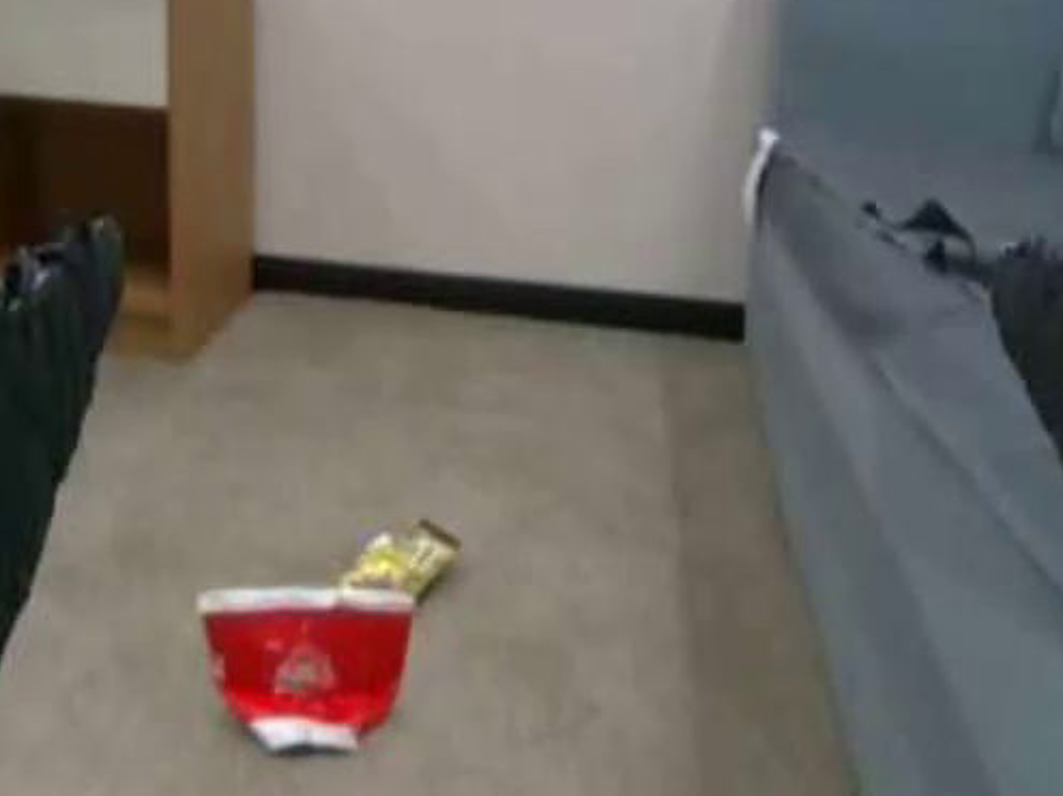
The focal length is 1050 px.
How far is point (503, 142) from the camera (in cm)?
171.1
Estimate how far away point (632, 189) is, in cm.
169.4
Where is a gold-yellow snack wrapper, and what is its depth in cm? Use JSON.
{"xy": [432, 556], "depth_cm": 103.1}
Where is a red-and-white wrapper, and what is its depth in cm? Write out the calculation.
Position in the image: (310, 659)
Edge pixels: (215, 672), (404, 666)
Size in pixels = √((404 − 215)² + (672 − 666)²) = 189 px
True size ≈ 15.0 cm
Distance from the camera = focal length × true size ÷ size in pixels = 1050 × 15.0 ÷ 189 = 83.3 cm
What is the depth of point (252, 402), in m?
1.392
